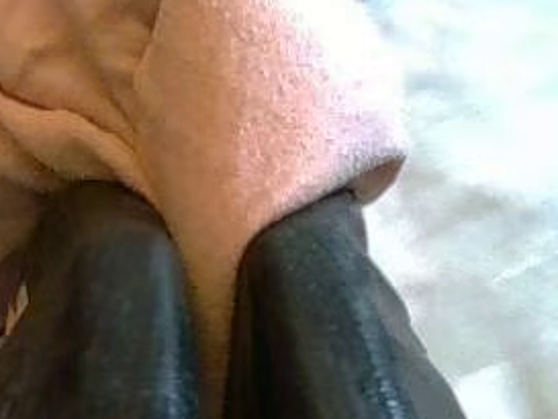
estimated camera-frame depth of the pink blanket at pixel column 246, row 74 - 7.3 cm
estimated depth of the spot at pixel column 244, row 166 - 7.0 cm
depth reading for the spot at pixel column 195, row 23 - 7.5 cm
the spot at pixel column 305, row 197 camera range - 7.0 cm
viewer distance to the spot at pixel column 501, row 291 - 32.6 cm
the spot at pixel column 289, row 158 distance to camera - 7.1 cm
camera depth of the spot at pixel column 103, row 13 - 7.8 cm
